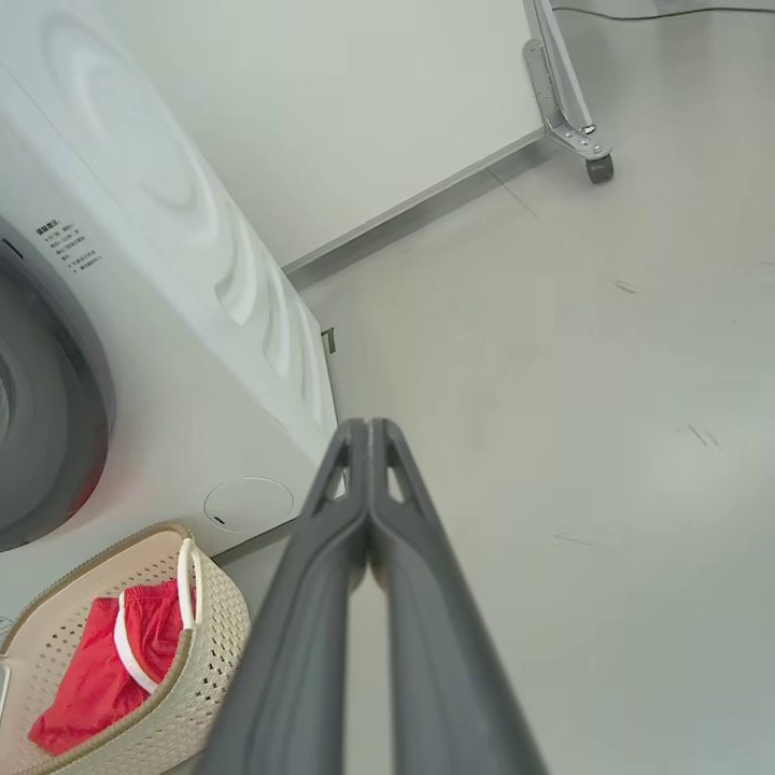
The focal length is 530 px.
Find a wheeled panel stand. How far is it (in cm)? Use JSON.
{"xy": [546, 50], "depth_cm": 85.8}
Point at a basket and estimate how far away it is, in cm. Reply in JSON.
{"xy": [158, 735], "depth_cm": 48.2}
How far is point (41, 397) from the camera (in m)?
0.466
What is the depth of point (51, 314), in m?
0.411
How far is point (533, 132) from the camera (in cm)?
95.3
